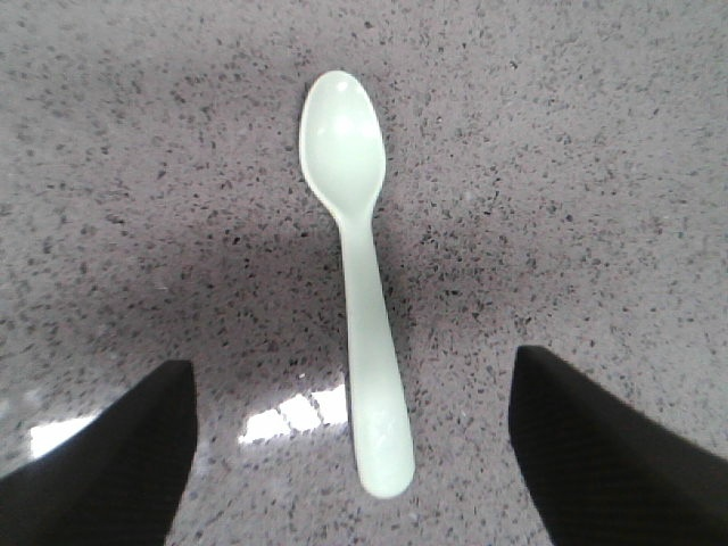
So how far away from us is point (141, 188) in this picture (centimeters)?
Roughly 20.6 cm.
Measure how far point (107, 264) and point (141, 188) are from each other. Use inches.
Roughly 1.2 in.
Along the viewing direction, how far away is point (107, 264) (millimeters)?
Roughly 203 mm.
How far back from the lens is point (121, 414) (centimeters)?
Roughly 9.1 cm.
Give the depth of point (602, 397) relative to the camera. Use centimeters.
Roughly 9.8 cm.
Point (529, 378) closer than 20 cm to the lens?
Yes.
